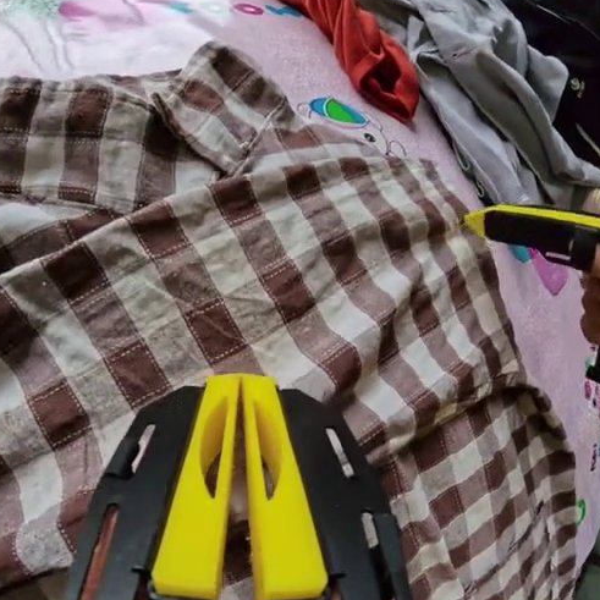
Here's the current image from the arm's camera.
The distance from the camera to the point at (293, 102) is 34.3cm.
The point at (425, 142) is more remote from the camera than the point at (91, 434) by 27.5cm.
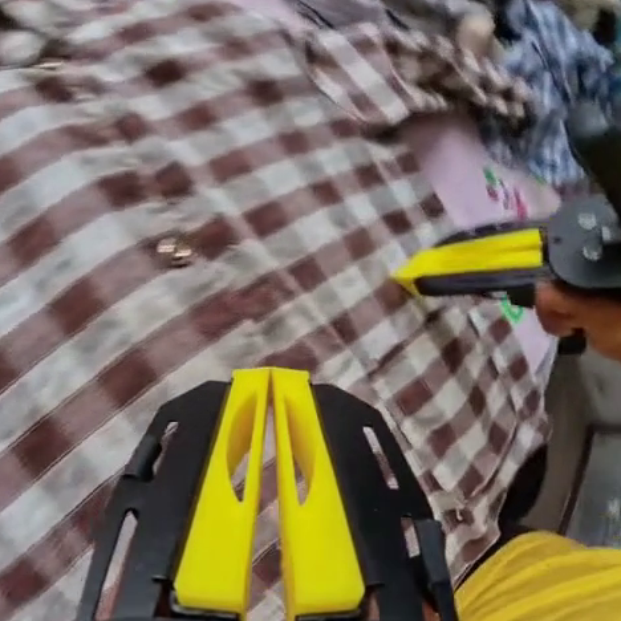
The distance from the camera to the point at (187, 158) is 27.5cm.
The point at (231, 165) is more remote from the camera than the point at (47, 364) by 10.9cm.
